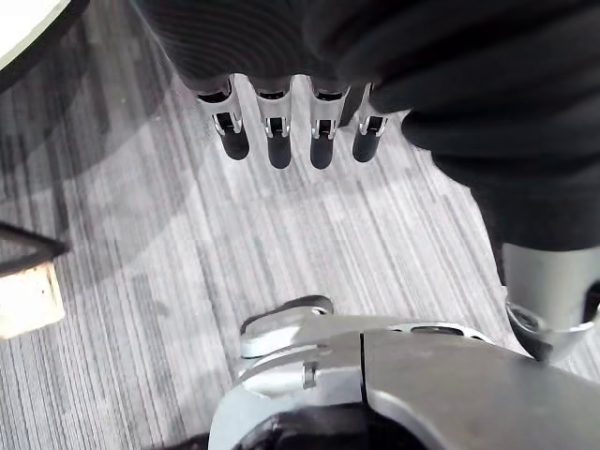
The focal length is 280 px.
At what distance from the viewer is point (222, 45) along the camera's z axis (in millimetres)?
69

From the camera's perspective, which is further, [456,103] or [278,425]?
[278,425]

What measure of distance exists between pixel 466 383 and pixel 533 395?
0.046 ft

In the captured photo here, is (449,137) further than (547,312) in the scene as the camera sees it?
No

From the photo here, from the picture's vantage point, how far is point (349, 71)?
64mm

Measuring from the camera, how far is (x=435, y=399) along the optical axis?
66 millimetres

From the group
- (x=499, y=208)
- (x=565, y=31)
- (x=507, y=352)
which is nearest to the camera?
(x=565, y=31)

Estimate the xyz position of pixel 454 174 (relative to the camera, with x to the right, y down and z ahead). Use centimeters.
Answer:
(3.2, -1.3, 6.2)

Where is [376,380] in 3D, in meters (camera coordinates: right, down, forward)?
(0.018, 0.037, 0.073)

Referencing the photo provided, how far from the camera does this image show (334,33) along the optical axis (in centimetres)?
5.7

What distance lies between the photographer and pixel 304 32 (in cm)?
6.2

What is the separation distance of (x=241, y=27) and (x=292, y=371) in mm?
86

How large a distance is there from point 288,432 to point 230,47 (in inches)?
3.84

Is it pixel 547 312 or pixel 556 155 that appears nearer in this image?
pixel 556 155

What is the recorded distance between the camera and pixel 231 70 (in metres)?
0.081

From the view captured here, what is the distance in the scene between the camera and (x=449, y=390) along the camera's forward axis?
69 mm

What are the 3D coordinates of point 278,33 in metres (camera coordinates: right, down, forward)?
(-0.007, -0.046, 0.064)

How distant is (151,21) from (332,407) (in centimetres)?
10.3

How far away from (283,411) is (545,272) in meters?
0.073

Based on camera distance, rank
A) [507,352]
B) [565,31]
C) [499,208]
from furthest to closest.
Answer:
[507,352] → [499,208] → [565,31]

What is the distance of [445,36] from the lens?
0.047 m

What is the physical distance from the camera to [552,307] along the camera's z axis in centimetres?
7.1
